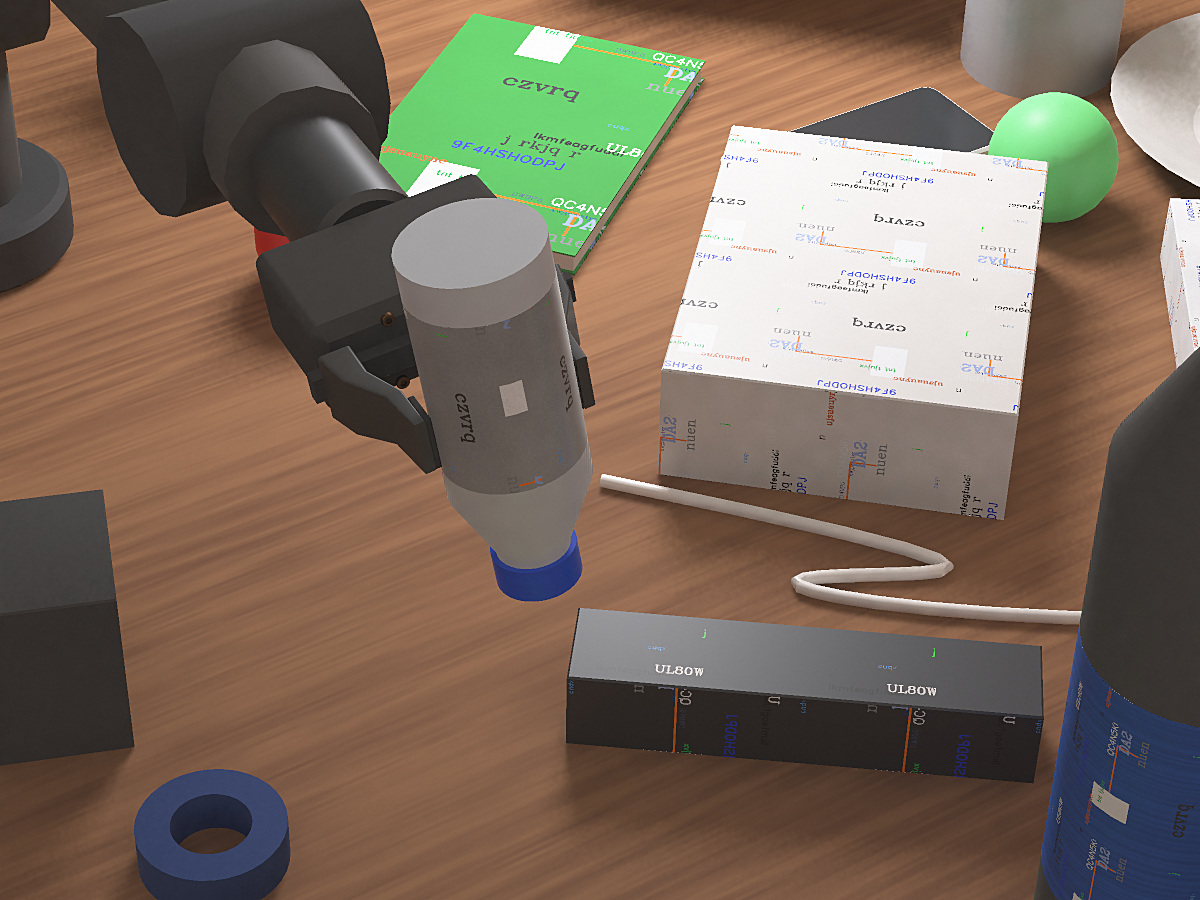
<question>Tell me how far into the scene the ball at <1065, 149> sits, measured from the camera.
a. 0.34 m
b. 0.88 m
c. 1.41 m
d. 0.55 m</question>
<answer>c</answer>
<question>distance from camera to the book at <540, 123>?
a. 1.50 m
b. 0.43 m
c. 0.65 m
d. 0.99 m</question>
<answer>a</answer>
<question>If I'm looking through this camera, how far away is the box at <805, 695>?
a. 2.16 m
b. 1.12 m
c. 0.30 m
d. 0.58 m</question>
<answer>b</answer>
